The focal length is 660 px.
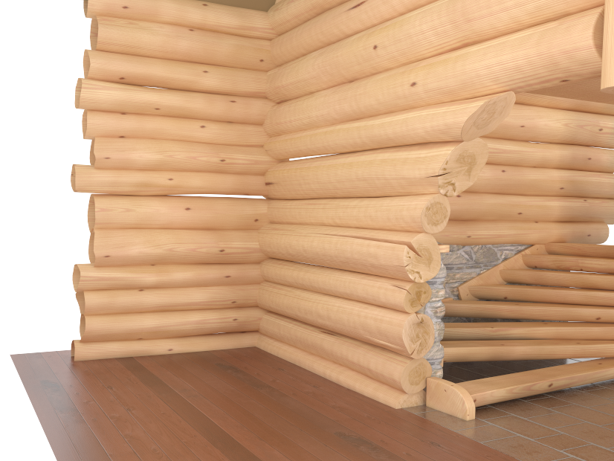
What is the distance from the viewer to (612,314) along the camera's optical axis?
7.63 metres

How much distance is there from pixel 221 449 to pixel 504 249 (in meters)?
4.97

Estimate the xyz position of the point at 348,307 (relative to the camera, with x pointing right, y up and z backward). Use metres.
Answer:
(0.43, -0.80, -6.87)

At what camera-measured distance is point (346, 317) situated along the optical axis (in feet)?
22.4

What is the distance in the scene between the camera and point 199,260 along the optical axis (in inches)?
327

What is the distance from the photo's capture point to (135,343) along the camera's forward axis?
314 inches

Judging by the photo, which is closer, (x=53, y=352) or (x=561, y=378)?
(x=561, y=378)

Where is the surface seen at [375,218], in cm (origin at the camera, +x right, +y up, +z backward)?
(68, 11, -662)

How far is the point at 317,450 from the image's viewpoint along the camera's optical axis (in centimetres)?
496

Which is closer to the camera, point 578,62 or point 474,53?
point 578,62

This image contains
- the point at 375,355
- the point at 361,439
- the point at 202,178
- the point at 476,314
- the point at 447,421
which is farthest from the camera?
the point at 202,178

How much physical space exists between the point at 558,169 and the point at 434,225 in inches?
140

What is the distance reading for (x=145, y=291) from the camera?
8.03 meters

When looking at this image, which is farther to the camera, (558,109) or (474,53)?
(558,109)

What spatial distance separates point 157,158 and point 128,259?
1.26m

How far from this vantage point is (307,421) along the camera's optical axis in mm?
5628

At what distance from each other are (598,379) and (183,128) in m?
5.50

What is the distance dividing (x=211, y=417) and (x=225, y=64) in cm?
462

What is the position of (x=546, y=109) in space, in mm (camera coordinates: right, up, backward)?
(3057, 1540, -8568)

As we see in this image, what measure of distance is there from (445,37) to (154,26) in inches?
150

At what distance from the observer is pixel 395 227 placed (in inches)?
251

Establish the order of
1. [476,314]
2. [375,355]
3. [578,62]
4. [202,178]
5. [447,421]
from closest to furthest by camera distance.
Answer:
[578,62], [447,421], [375,355], [476,314], [202,178]

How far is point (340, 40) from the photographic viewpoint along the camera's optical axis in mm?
7349
